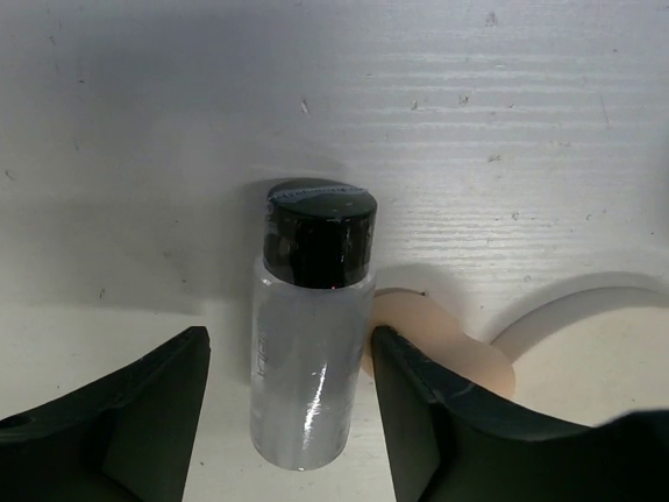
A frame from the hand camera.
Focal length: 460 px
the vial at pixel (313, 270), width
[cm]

about 3.2 centimeters

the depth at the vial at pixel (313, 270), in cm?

about 11.4 centimeters

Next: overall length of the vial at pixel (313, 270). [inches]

about 3.6 inches

